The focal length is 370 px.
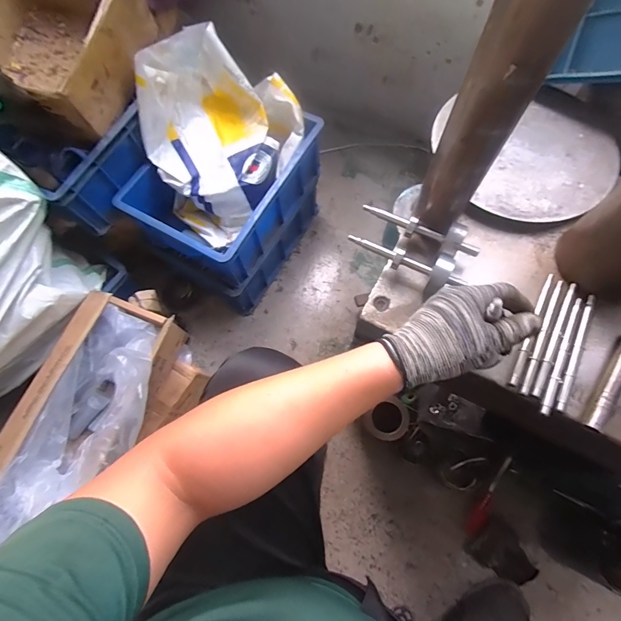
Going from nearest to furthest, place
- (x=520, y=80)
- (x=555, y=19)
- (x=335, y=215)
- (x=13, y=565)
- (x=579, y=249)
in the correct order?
1. (x=13, y=565)
2. (x=555, y=19)
3. (x=520, y=80)
4. (x=579, y=249)
5. (x=335, y=215)

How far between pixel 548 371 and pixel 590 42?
0.462 metres

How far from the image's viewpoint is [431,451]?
0.798 meters

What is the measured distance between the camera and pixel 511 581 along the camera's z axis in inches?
28.53

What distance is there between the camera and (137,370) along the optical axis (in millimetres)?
567

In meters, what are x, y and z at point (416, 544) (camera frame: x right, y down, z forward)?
(0.222, 0.493, 0.772)

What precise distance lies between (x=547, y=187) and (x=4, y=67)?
100.5 cm

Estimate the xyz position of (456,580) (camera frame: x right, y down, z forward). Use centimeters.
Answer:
(29.7, 55.0, 74.7)

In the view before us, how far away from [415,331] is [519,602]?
705mm

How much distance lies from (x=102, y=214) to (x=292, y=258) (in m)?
0.460

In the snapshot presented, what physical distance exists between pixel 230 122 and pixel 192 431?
0.715m

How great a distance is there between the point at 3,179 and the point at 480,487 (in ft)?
3.420

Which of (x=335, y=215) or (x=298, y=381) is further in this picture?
(x=335, y=215)

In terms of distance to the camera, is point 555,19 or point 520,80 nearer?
point 555,19

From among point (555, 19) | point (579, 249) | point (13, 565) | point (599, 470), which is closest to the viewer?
point (13, 565)

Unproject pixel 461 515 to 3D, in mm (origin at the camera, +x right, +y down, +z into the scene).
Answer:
(317, 430, 768)

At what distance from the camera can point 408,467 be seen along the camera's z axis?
31.64 inches

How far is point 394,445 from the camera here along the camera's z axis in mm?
818

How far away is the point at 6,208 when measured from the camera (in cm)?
59.3

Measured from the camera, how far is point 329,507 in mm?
800

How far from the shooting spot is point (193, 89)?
78.1cm

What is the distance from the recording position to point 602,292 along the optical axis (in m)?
0.476

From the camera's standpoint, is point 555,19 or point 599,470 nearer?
point 555,19
